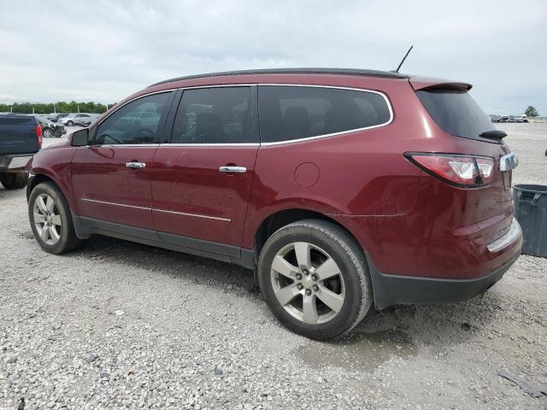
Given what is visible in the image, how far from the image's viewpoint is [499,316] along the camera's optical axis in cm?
327

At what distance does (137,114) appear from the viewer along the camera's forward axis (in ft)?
12.8

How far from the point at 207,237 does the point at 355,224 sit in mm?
1279

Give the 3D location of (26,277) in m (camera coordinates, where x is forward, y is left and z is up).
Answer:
(3.89, 2.25, -0.66)

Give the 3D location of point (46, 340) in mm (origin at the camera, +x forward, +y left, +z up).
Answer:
(2822, 1494, -892)

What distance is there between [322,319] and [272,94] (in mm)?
1626

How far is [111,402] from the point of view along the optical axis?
7.41ft

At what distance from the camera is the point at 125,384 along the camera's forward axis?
7.87 feet

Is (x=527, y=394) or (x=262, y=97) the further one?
(x=262, y=97)

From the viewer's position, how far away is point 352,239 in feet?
8.87

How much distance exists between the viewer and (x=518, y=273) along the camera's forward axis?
416 cm

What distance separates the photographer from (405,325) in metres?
3.12

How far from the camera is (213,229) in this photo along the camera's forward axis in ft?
10.8

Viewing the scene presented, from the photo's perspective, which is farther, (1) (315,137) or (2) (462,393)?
(1) (315,137)

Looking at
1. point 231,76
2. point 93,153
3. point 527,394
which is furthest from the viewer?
point 93,153

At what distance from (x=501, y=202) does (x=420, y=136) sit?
30.5 inches

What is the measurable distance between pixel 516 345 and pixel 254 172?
211 centimetres

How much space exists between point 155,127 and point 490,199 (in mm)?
2655

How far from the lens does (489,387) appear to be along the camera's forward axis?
2414mm

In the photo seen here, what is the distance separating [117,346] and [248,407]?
1.03m

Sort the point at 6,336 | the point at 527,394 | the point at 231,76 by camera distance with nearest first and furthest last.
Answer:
1. the point at 527,394
2. the point at 6,336
3. the point at 231,76

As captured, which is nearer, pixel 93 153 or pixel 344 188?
pixel 344 188

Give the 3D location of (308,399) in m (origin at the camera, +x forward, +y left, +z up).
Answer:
(2.31, -0.19, -1.05)
